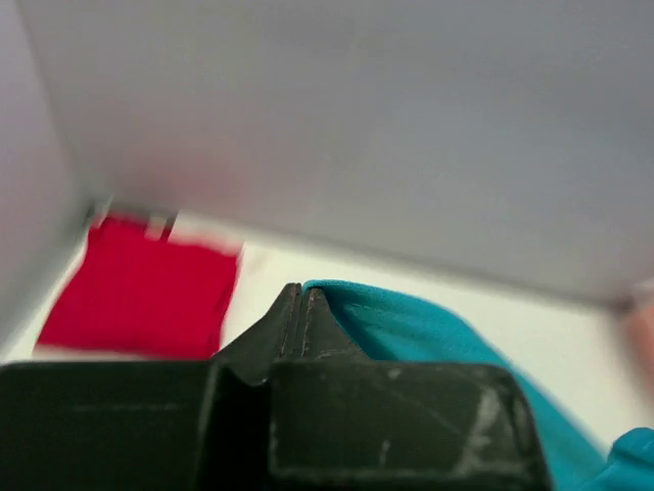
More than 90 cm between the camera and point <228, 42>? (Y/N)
N

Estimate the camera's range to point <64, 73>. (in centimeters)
Around 49.8 cm

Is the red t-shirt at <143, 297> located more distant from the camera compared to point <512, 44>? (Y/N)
Y

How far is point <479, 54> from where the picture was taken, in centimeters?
Around 43.7 cm

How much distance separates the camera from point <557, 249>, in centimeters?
Around 63.2 cm

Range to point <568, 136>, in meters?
Around 0.494 m

